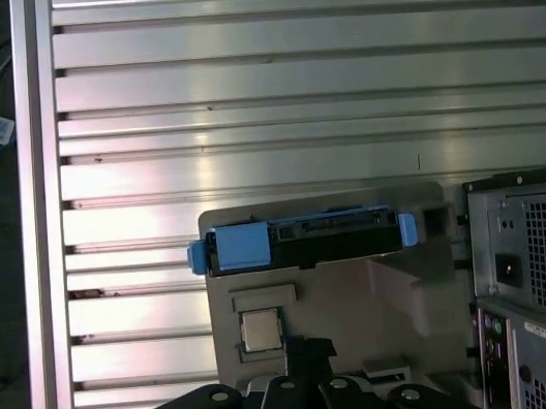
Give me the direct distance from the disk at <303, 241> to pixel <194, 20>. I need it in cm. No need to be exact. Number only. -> 26
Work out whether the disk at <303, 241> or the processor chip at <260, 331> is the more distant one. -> processor chip
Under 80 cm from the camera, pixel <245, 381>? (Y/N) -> Y.
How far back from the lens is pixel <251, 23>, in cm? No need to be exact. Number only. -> 37
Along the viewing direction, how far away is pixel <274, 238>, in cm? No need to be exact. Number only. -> 21
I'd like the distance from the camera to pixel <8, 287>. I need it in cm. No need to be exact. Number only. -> 118
